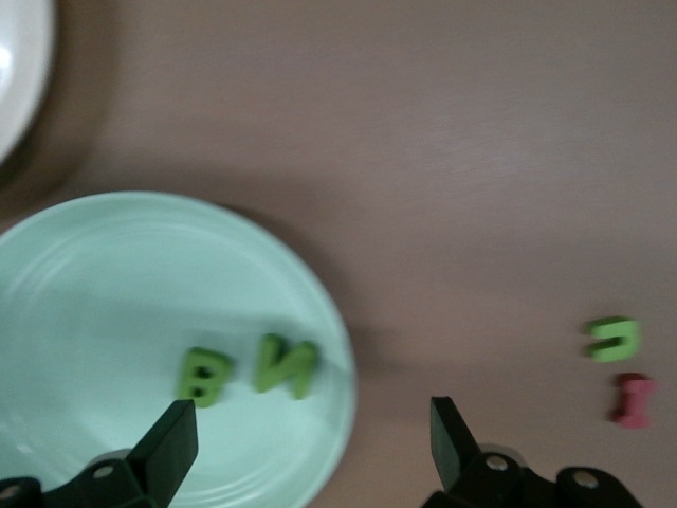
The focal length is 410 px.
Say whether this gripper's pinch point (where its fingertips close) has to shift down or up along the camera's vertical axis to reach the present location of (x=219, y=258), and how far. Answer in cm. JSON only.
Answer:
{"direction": "up", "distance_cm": 5.8}

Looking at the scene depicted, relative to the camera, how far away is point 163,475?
0.121m

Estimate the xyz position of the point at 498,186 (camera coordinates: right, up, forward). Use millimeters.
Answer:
(84, 37, 217)

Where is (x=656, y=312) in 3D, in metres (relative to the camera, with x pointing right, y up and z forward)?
(0.184, -0.033, 0.236)

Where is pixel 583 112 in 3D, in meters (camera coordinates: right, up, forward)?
(0.126, 0.074, 0.211)

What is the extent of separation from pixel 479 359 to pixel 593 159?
12.6cm

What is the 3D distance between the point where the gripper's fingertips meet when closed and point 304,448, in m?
0.079

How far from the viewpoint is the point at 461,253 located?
0.223 meters

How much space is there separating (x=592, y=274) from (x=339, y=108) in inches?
6.62

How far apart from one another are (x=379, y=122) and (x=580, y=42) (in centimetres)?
10.8

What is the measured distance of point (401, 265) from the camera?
22.3 cm

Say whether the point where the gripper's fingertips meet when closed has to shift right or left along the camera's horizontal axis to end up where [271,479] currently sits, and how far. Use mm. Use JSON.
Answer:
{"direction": "left", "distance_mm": 28}

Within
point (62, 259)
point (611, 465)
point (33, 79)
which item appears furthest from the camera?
point (611, 465)

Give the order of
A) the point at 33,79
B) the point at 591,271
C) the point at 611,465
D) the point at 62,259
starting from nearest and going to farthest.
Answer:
the point at 33,79, the point at 62,259, the point at 591,271, the point at 611,465

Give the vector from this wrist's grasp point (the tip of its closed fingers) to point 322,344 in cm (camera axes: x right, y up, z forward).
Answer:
(0.1, 1.3, 5.4)

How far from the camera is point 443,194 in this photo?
21.6 cm

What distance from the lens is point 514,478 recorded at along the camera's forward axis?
9.8 cm

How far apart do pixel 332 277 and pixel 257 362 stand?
0.061 metres

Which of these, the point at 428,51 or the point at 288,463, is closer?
the point at 428,51

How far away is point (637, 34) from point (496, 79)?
7.4 cm

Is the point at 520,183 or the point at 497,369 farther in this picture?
the point at 497,369

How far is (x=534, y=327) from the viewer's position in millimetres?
234

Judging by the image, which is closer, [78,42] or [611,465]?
[78,42]

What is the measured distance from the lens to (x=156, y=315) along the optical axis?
0.712 ft

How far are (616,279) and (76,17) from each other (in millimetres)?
310

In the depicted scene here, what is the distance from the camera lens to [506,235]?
0.222 metres

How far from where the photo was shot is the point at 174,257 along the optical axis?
0.210 meters
